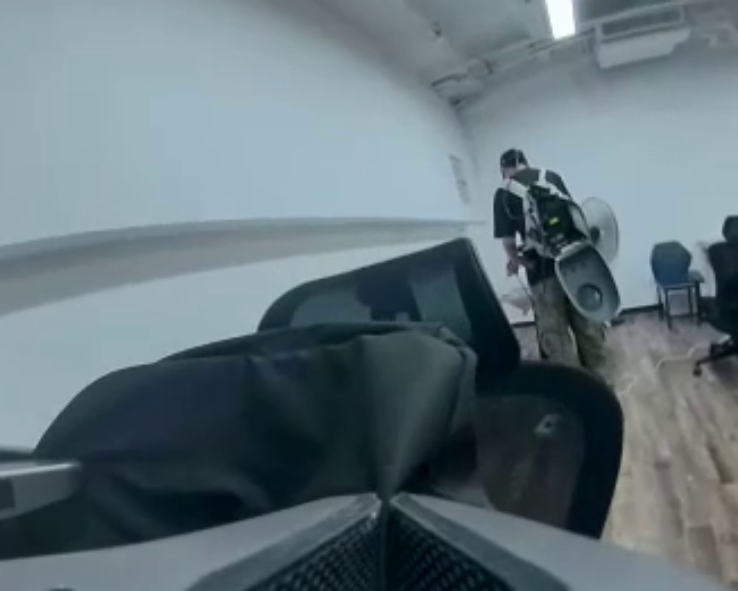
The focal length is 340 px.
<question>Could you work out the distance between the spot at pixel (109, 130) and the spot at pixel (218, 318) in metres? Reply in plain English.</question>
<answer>Taking depth into account, the spot at pixel (109, 130) and the spot at pixel (218, 318) are 0.78 meters apart.</answer>
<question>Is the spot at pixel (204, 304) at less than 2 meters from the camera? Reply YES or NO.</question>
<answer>YES.</answer>
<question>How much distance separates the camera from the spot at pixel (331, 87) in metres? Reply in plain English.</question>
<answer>The distance from the camera to the spot at pixel (331, 87) comes out to 1.99 meters.</answer>
